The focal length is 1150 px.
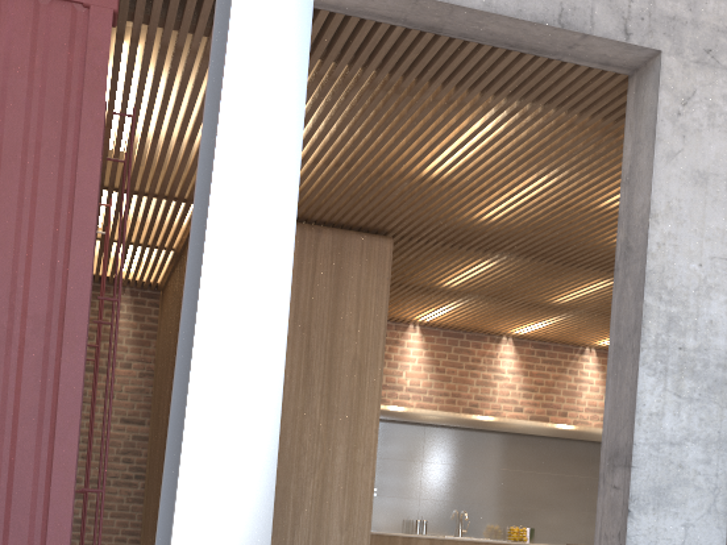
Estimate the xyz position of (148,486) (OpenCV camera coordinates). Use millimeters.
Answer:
(-2234, 2192, 11907)

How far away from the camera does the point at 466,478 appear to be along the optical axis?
1273 cm

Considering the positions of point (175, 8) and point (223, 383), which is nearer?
point (223, 383)

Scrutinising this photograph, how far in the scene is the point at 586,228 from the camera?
28.5ft

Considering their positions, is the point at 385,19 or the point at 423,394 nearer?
the point at 385,19

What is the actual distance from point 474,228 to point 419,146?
184 centimetres

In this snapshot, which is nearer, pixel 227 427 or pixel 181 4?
pixel 227 427

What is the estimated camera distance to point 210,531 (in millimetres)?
930

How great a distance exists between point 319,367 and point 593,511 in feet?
18.0

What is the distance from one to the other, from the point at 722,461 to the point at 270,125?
186 inches

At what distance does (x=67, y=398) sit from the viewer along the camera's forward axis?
4.72 meters

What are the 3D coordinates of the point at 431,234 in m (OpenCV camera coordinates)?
(0.54, -0.29, 9.29)

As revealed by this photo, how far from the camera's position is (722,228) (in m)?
5.50

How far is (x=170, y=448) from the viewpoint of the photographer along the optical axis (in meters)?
0.98

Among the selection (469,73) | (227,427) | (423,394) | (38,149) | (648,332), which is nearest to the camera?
(227,427)

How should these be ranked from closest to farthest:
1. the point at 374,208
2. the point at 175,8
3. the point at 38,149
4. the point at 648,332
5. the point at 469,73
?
the point at 38,149 → the point at 648,332 → the point at 175,8 → the point at 469,73 → the point at 374,208

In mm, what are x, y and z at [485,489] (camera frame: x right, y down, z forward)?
(1361, 2399, 12760)

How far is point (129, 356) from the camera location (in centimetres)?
1249

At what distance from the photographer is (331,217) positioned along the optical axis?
9152 mm

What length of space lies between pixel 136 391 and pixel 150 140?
204 inches

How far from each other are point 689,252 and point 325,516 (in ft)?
13.8

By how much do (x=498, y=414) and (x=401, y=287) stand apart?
2785mm

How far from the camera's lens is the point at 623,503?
5.19 metres
